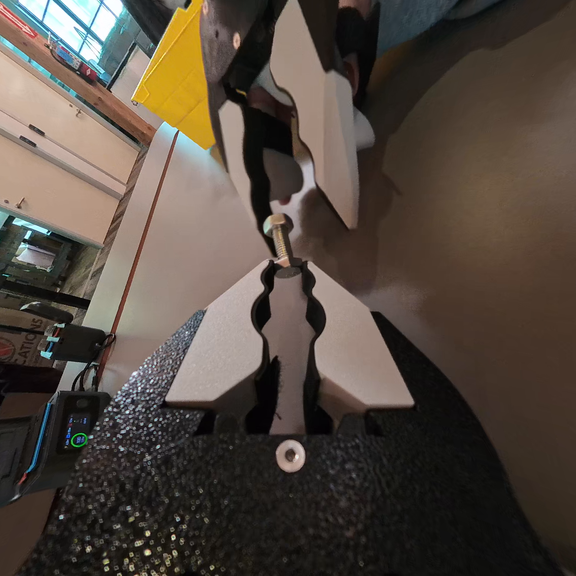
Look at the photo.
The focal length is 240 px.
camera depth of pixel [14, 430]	23.9 centimeters
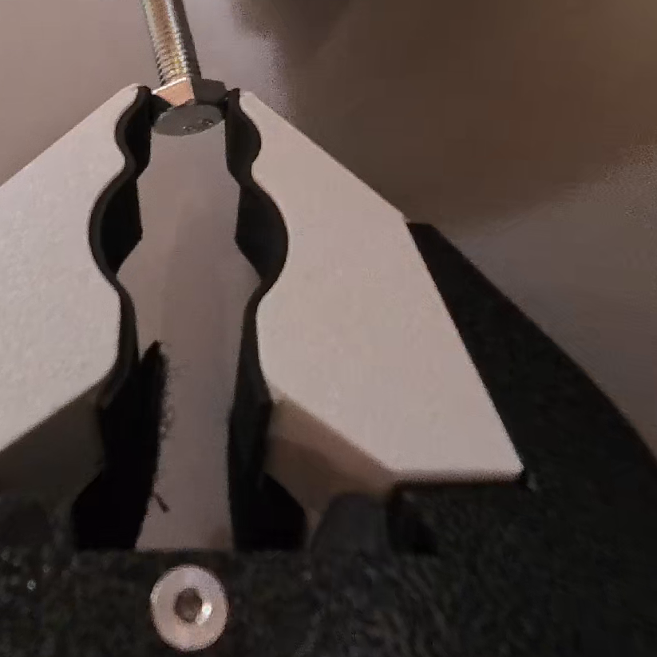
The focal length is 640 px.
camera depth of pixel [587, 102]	12.7 centimeters
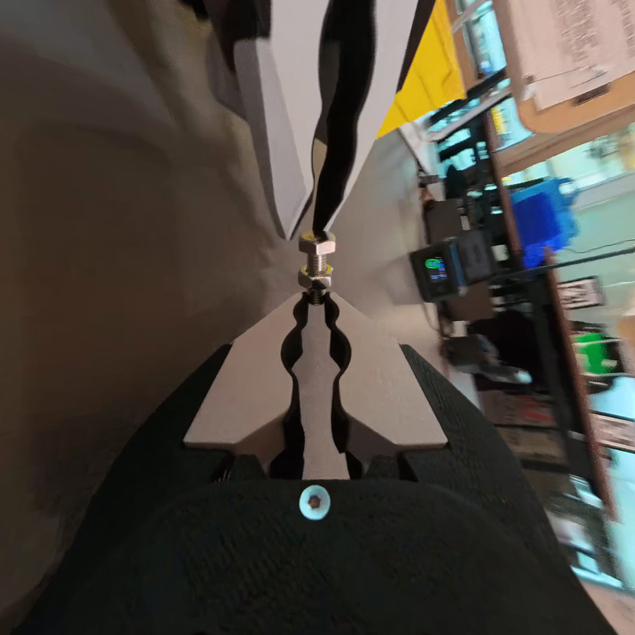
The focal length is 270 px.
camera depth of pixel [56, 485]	8.1 centimeters
